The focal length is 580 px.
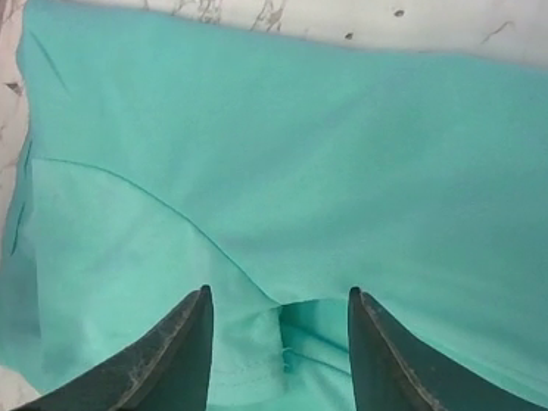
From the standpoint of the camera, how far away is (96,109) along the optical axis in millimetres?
317

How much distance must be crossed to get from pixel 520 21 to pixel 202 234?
0.16m

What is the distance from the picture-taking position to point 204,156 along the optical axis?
277 millimetres

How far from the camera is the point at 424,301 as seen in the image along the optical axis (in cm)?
22.2

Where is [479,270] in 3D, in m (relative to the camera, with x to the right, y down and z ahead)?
(0.076, 0.024, 0.211)

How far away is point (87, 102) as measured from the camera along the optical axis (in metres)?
0.32

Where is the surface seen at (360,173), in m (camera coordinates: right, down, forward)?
(0.036, -0.013, 0.237)

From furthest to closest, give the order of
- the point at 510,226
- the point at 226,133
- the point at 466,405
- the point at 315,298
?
the point at 226,133 → the point at 315,298 → the point at 510,226 → the point at 466,405

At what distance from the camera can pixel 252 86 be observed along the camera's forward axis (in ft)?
0.87

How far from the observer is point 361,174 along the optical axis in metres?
0.24

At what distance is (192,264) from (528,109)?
6.19 inches

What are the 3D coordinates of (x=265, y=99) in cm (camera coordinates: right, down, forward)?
(-0.4, -4.8, 26.2)

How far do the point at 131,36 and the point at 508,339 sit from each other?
23.3 centimetres

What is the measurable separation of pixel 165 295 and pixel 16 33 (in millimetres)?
211

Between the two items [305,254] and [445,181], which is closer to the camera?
[445,181]

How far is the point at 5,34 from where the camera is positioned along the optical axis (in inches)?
14.95

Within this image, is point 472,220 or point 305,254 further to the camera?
point 305,254

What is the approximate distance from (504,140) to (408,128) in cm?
3.7

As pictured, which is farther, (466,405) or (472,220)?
(472,220)

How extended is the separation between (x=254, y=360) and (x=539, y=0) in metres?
0.18

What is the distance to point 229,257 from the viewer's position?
0.26m

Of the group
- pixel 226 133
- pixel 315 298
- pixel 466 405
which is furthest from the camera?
pixel 226 133

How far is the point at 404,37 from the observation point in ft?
0.75
